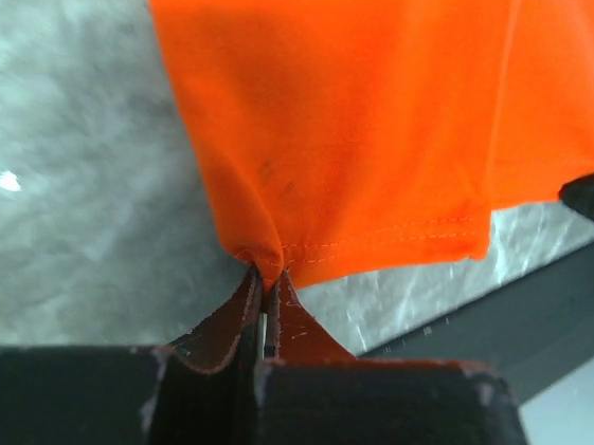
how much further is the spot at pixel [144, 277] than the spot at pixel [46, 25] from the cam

about 35 mm

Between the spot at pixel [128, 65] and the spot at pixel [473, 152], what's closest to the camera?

the spot at pixel [128, 65]

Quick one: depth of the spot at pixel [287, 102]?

about 133 mm

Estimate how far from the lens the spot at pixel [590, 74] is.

about 175 mm

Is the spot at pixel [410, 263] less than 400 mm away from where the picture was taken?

yes

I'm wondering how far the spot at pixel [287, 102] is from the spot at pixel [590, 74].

about 134 mm

